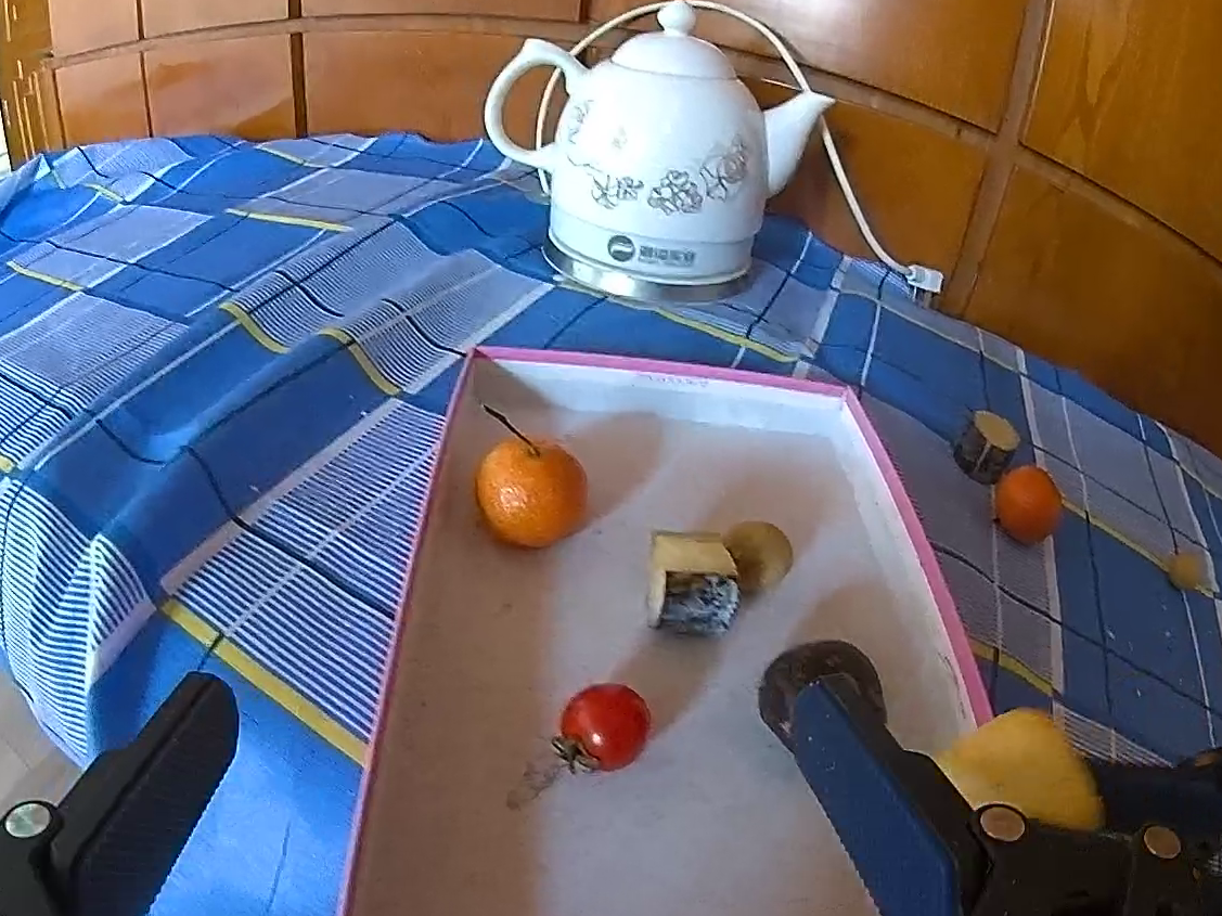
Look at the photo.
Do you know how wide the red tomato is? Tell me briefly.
Around 0.026 metres across.
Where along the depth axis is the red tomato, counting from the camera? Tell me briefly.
Estimated at 0.173 metres.
